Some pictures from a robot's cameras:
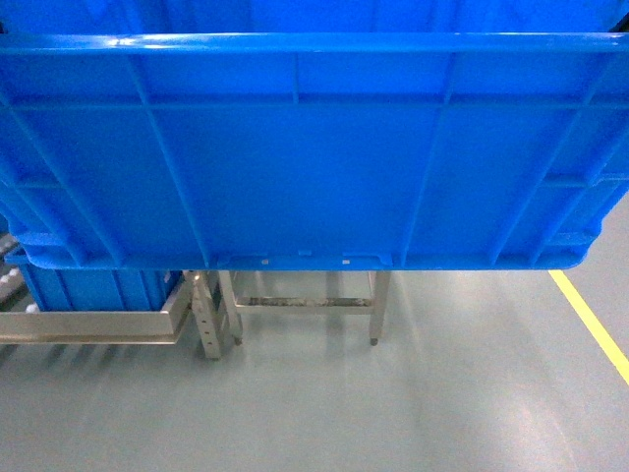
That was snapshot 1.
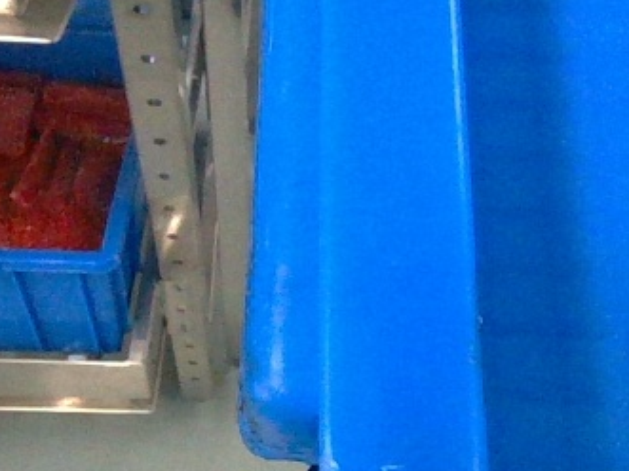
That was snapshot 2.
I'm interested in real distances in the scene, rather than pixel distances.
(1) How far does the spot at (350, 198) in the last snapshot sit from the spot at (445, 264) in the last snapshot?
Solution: 11mm or so.
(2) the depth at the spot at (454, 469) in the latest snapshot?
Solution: Looks like 65mm.
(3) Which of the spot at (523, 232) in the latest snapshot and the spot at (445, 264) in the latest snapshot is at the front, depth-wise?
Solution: Going with the spot at (445, 264) in the latest snapshot.
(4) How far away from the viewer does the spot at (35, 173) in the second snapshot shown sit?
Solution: Roughly 1025mm.
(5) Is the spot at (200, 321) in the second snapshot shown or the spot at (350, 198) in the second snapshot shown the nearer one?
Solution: The closer one is the spot at (350, 198) in the second snapshot shown.
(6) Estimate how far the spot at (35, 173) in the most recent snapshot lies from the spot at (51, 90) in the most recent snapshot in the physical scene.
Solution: Estimated: 147mm.
